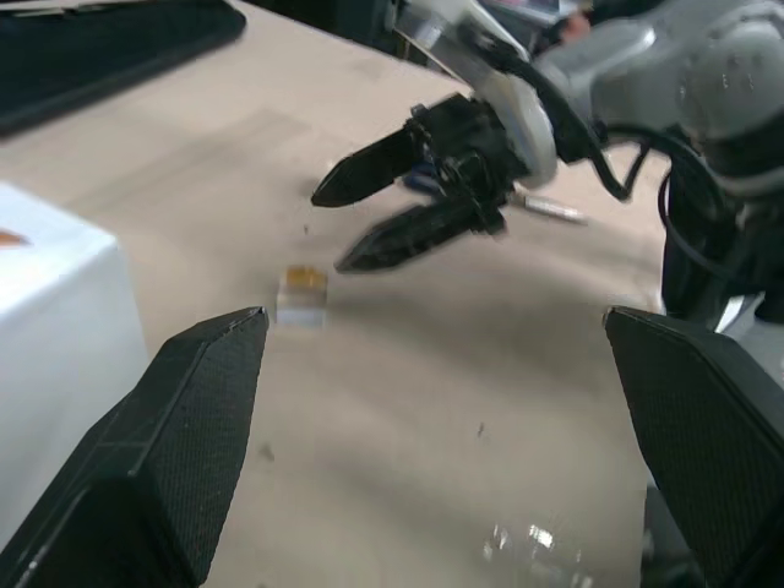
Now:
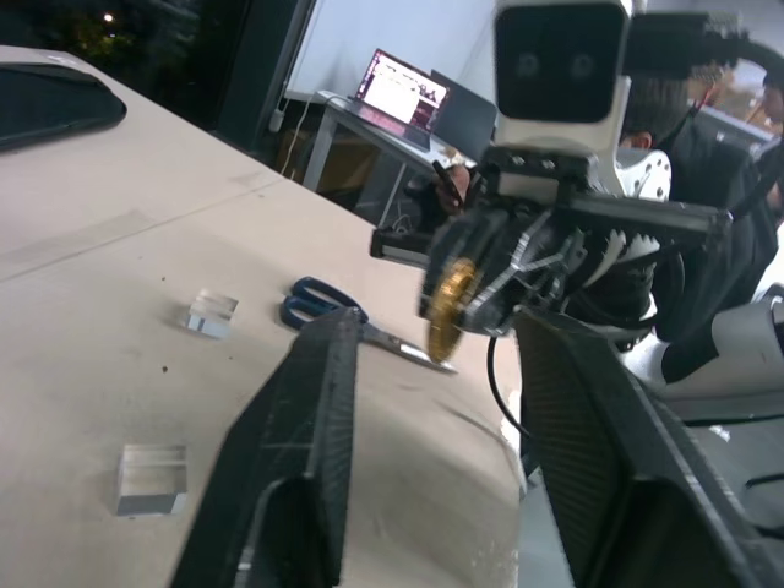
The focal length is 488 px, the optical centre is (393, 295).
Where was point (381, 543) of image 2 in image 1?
[513, 364]
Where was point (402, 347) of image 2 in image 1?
[528, 201]
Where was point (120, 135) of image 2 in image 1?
[245, 48]
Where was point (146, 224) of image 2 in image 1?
[277, 119]
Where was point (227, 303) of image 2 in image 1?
hidden
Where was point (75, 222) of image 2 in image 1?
[220, 124]
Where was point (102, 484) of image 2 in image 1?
[269, 314]
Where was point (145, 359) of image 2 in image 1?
[290, 224]
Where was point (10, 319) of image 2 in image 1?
[185, 201]
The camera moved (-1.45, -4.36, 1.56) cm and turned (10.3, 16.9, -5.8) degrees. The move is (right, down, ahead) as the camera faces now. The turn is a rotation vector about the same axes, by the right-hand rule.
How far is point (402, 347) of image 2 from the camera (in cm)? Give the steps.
Match in image 1: (528, 201)
Lens distortion: small
With the camera's turn undone = (528, 201) rotated by (-10.3, -16.9, 5.8) degrees = (384, 298)
Disparity in y = 298 - 347 = -49 px
Pixels from centre = 298 - 295 = 3 px
Depth = (focal length * move down - pixels from centre * move ahead) / disparity = (488 * (-4.36) - 3 * 1.56) / (-49) = (-2127.68 - 4.68) / (-49) = -2132.36 / (-49) = 43.5 cm
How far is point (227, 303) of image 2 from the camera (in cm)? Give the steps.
Match in image 1: hidden, so can't triangulate
Estimated depth ≈ 36.7 cm
